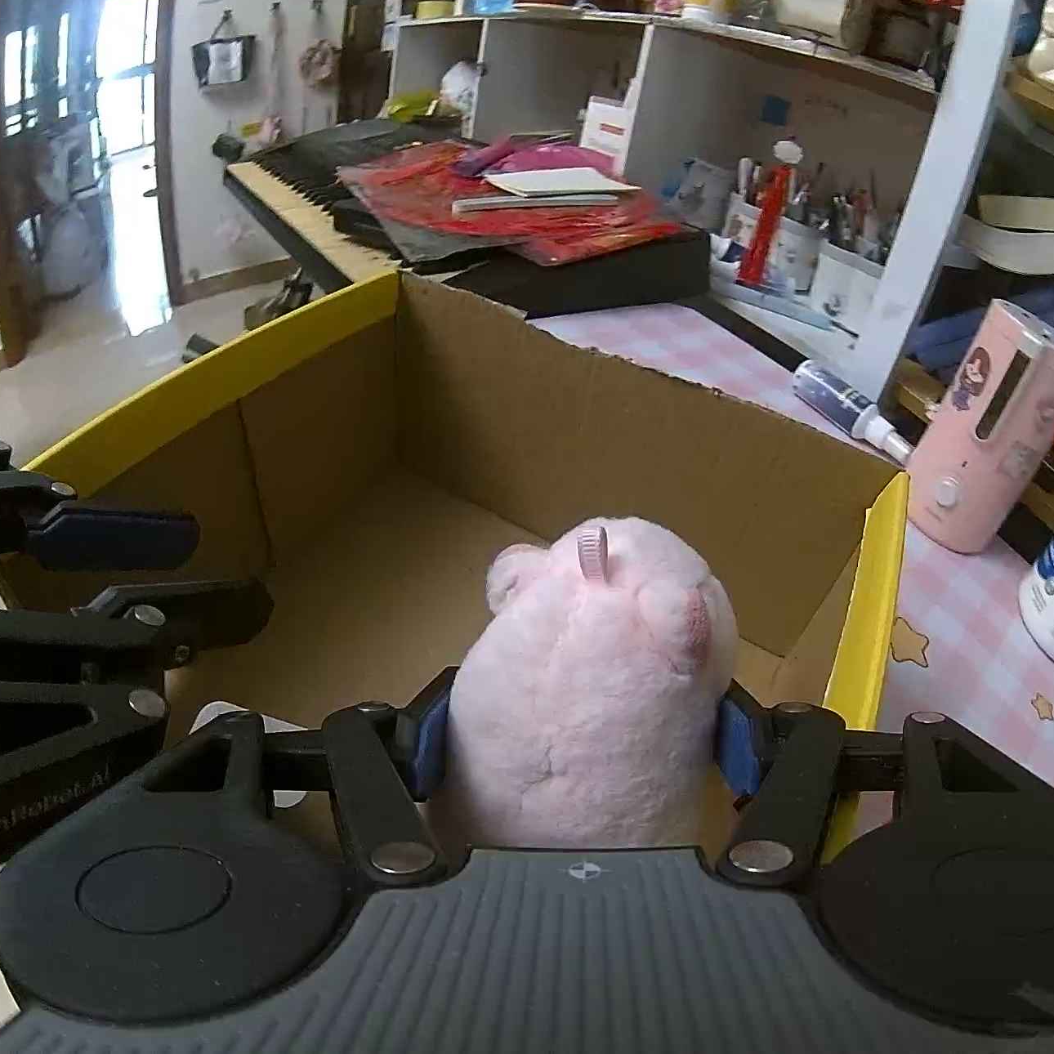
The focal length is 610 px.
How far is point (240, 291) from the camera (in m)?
2.122
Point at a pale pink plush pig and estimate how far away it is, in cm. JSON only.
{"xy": [582, 712], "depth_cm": 10.1}
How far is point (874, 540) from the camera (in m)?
0.189
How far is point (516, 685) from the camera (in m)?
0.106
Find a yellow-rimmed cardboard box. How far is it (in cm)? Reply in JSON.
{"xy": [359, 454], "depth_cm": 29.6}
